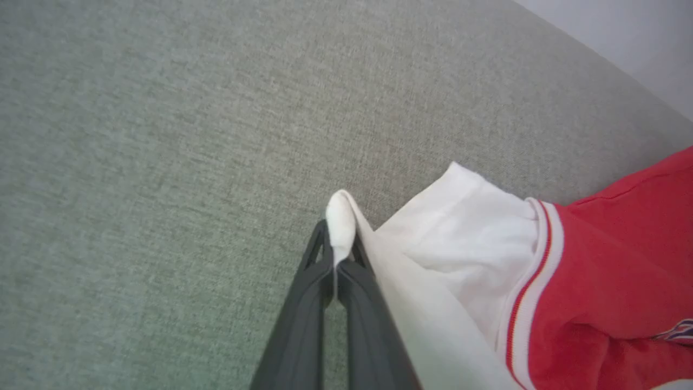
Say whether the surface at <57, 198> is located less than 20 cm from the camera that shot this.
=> yes
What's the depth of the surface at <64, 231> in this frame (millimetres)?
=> approximately 94 mm
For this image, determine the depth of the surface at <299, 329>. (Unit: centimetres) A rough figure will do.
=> approximately 6 cm
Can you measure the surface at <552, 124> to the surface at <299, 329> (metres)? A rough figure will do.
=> approximately 0.22 m
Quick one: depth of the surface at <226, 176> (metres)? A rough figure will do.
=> approximately 0.11 m
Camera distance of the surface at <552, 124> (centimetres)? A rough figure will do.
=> approximately 18 cm
